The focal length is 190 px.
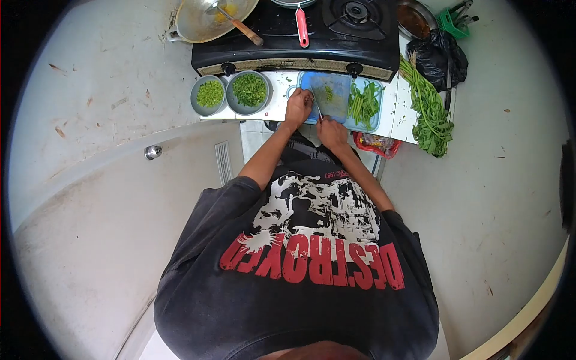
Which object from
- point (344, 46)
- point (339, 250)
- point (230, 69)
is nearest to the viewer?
point (339, 250)

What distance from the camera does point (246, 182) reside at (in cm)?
38.4

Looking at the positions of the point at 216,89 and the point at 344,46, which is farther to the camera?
the point at 216,89

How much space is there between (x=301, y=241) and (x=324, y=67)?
0.52 m

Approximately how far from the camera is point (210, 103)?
0.64 m

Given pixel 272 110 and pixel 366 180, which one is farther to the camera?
pixel 272 110

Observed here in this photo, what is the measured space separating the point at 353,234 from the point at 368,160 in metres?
1.41

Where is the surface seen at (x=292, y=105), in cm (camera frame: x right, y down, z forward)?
(0.2, -24.6, 52.5)

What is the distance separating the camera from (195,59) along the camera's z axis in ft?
1.54

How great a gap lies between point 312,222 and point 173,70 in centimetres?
64.8

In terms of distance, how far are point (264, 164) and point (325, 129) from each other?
23.7cm

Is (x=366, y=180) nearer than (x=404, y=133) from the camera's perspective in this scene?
Yes

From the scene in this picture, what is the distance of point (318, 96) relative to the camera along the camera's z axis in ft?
1.90

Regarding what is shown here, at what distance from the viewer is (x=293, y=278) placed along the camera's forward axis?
208 mm

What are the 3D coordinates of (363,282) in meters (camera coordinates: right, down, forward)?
(0.094, 0.127, 0.210)

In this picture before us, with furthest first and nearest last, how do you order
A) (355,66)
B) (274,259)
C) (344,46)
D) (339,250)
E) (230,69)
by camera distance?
(230,69) > (355,66) > (344,46) > (339,250) > (274,259)

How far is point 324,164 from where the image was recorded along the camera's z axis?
0.44m

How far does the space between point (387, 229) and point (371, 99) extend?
0.47 m

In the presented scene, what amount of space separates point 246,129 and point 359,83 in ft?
3.76

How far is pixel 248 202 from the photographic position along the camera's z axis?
1.137 feet

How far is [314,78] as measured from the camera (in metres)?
0.55

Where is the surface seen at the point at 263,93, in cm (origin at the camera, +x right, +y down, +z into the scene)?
(-10.2, -33.1, 59.2)

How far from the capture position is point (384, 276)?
0.22 meters
